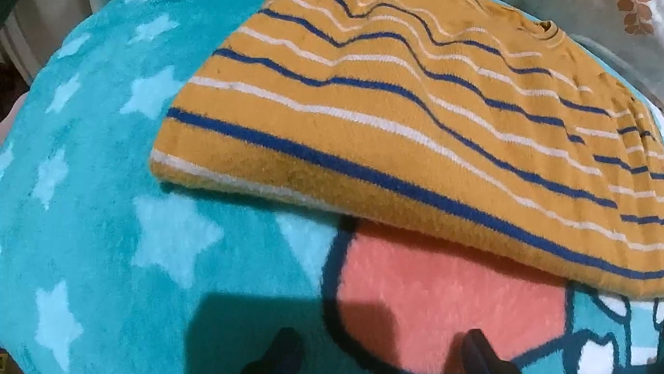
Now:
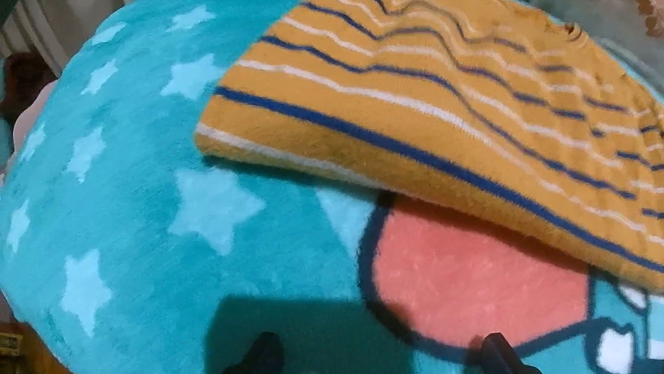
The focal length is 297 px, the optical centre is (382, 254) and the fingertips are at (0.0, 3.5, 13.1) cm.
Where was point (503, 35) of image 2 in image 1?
[475, 37]
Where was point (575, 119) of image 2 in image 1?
[551, 125]
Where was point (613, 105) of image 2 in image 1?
[591, 107]
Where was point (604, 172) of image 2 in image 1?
[582, 180]
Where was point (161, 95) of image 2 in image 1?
[121, 114]
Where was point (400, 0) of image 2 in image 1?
[366, 2]
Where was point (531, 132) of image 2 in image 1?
[504, 142]
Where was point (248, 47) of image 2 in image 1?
[203, 61]
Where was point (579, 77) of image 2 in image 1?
[555, 79]
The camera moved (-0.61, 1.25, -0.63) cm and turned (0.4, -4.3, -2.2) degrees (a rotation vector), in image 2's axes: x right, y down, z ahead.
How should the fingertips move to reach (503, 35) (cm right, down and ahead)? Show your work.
Match in image 1: (475, 37)
Lens distortion: too large to triangulate
Estimated depth ≈ 14.5 cm
Right of the camera ≈ 8.0 cm
Down from the camera ≈ -14.4 cm
Offset = (right, down, depth) - fingertips = (8.0, -14.4, 14.5) - (0.0, 3.5, 13.1) = (8.0, -17.9, 1.4) cm
Would closing now pinch that exact spot? no
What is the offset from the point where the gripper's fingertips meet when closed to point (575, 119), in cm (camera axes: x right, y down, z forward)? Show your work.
Match in image 1: (551, 125)
Lens distortion: too large to triangulate
Estimated depth ≈ 13.7 cm
Right of the camera ≈ 11.6 cm
Down from the camera ≈ -8.1 cm
Offset = (right, down, depth) - fingertips = (11.6, -8.1, 13.7) - (0.0, 3.5, 13.1) = (11.6, -11.6, 0.6) cm
Would closing now pinch that exact spot? no
